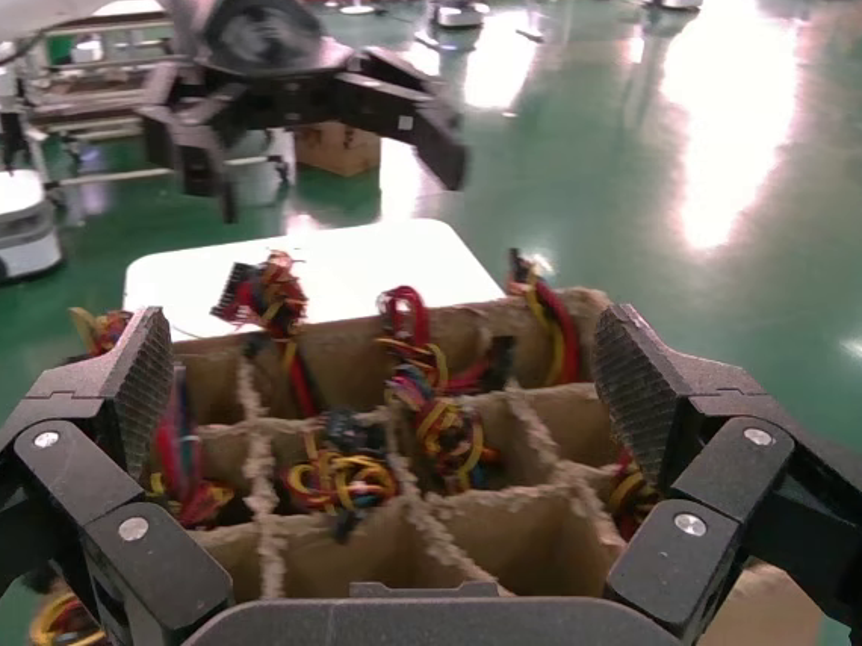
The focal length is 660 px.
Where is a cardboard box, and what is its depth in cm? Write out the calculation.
Pixel: (337, 147)
Edge pixels: (295, 136), (378, 160)
Span in the image = √((378 - 295)² + (160 - 136)²) = 86 px
Physical span ≈ 42.7 cm
Distance from the camera = focal length · physical span / span in the image = 660 · 42.7 / 86 = 327.7 cm
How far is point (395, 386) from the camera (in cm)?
43.4
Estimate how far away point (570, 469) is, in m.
0.408
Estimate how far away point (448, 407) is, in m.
0.432
